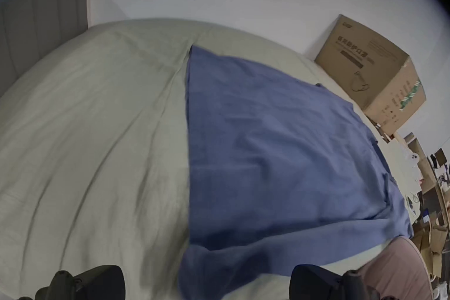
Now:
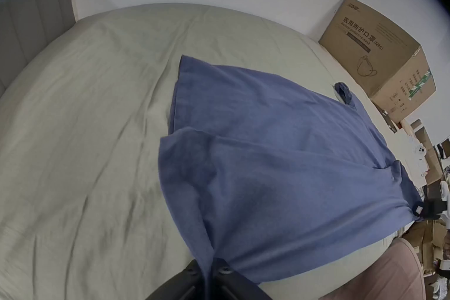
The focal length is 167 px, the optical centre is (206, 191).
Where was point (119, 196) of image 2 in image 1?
[135, 165]
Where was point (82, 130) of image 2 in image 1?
[100, 110]
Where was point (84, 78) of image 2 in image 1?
[102, 71]
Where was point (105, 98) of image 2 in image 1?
[124, 87]
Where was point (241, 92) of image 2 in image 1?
[246, 92]
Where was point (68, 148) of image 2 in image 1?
[85, 123]
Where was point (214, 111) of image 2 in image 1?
[224, 104]
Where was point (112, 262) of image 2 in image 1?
[121, 229]
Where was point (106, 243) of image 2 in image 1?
[116, 209]
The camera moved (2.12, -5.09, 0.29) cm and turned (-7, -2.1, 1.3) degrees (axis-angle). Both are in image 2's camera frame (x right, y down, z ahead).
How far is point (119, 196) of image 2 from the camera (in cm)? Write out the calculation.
In image 1: (135, 165)
Lens distortion: too large to triangulate
Estimated depth ≈ 15.9 cm
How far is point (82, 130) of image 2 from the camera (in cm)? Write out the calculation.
In image 1: (100, 110)
Lens distortion: too large to triangulate
Estimated depth ≈ 17.3 cm
